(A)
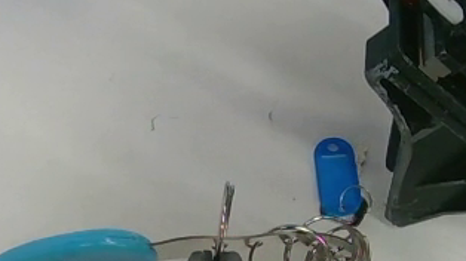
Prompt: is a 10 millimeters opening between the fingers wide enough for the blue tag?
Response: No

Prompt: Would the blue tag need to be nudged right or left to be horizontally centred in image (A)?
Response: Left

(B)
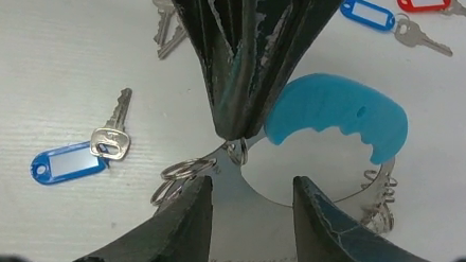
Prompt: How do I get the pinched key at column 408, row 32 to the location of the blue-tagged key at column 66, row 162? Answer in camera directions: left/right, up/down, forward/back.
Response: Left: 251 millimeters, down: 105 millimeters, back: 80 millimeters

